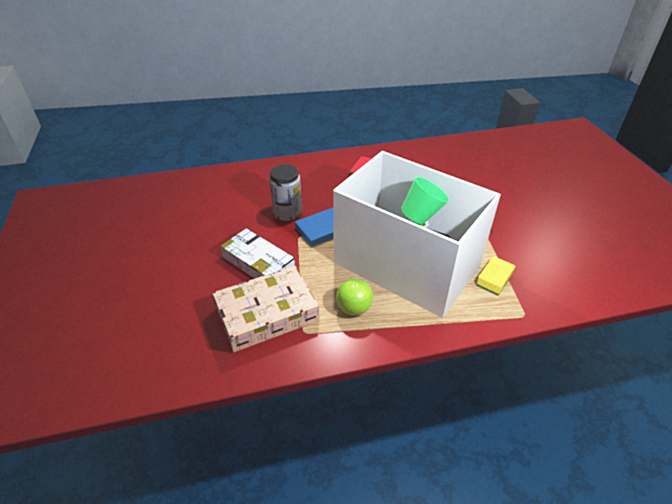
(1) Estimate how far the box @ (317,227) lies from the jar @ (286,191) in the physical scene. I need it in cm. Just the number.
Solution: 12.2
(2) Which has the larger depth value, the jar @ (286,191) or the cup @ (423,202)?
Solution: jar
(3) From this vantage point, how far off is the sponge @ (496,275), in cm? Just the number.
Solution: 112.1
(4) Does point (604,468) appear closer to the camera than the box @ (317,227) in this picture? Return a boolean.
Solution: false
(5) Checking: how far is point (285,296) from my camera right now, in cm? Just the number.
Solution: 105.1
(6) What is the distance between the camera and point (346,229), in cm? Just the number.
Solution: 109.9
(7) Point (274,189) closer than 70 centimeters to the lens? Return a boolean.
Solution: false
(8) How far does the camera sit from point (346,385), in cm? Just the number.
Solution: 167.7
